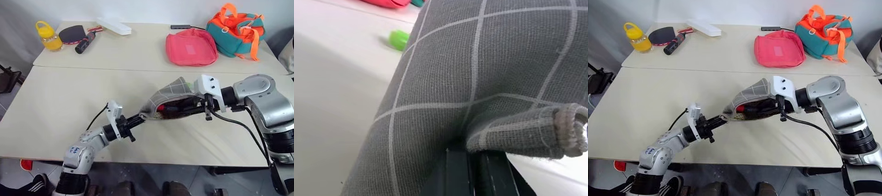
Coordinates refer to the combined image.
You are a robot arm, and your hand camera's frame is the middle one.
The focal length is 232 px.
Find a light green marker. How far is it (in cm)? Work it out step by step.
Position in the image: (398, 40)
Edges: (394, 49), (401, 30)
Size in pixels = √((401 − 394)² + (49 − 30)²) = 20 px
True size ≈ 2.6 cm
Distance from the camera = focal length × true size ÷ size in pixels = 232 × 2.6 ÷ 20 = 30.2 cm
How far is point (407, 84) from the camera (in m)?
0.09
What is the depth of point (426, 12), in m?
0.11
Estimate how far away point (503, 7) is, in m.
0.09
